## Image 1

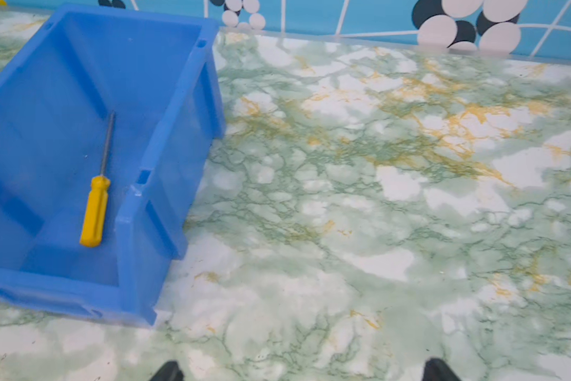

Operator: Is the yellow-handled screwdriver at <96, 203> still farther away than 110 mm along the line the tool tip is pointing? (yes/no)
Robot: yes
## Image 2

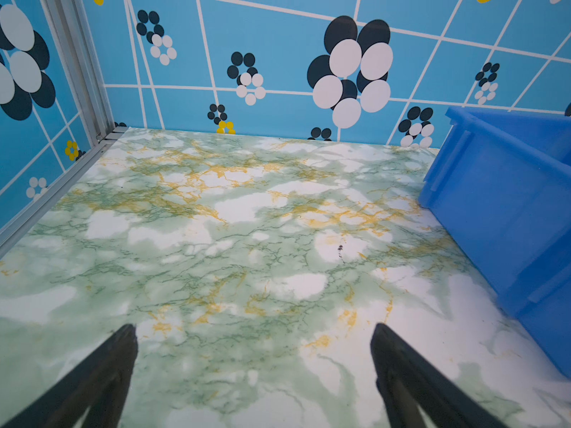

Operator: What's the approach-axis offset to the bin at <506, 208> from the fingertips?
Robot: about 124 mm
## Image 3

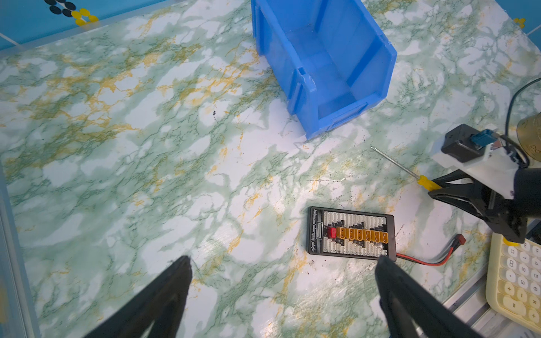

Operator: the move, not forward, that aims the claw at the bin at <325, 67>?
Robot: right by 94 mm, then up by 68 mm
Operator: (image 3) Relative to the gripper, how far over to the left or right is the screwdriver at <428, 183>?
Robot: right by 252 mm
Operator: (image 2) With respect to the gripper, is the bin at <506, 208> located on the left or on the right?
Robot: right
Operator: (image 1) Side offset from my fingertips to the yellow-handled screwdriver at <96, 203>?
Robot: left by 177 mm
